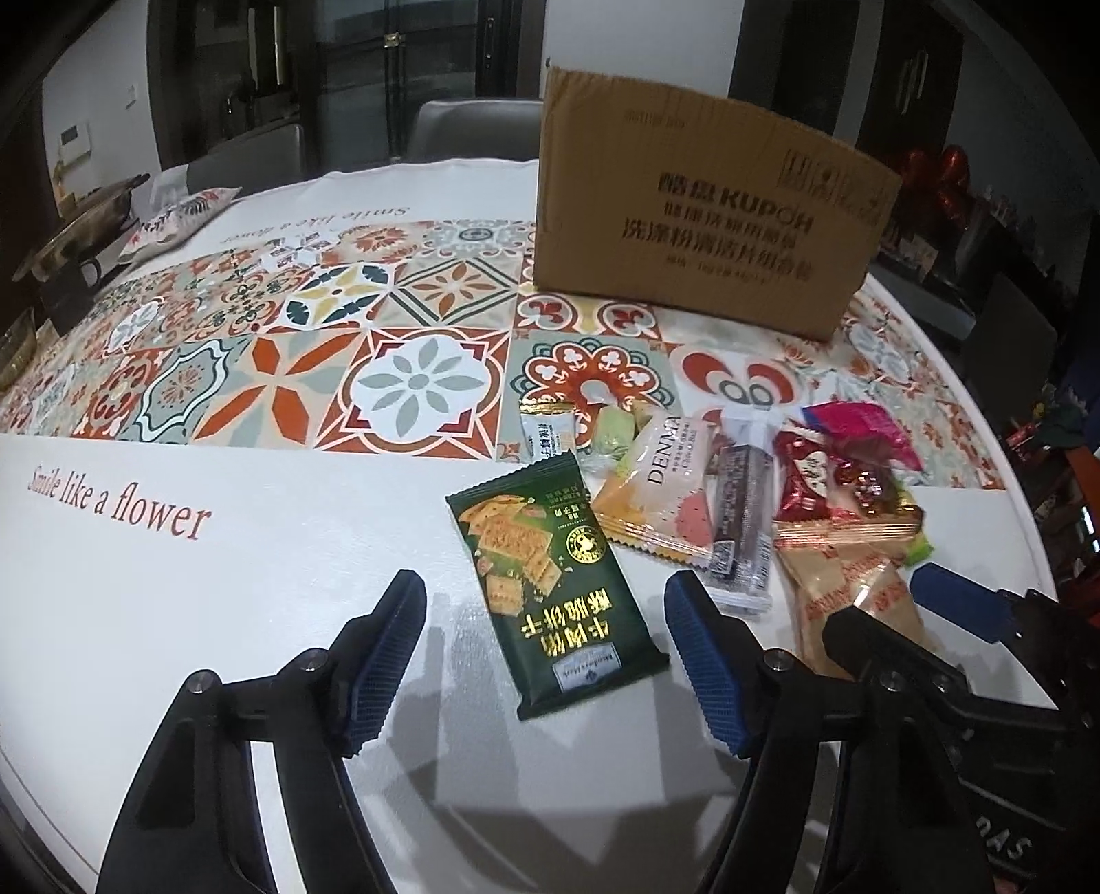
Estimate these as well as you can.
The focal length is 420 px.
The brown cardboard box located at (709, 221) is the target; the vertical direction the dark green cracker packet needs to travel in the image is up.
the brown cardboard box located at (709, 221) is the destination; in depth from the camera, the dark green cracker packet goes farther
